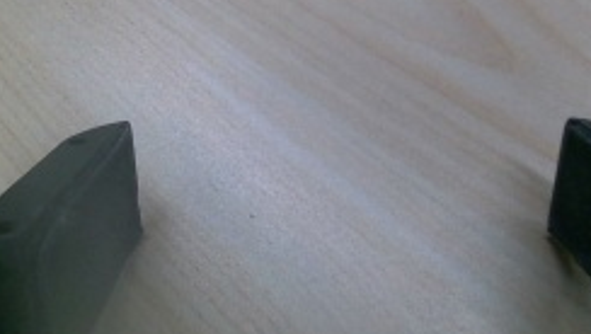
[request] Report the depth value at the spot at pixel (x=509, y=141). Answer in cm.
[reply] Depth: 11.0 cm.
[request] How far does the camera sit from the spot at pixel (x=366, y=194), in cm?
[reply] About 10.6 cm from the camera.
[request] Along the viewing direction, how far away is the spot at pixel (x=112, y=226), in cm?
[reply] The spot at pixel (x=112, y=226) sits about 8.4 cm away.
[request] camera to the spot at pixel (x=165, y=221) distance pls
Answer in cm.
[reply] Looks like 10.6 cm.
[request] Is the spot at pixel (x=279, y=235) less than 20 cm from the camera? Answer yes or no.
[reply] Yes.
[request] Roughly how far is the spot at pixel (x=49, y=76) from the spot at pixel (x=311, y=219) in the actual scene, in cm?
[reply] I'd say 6.9 cm.
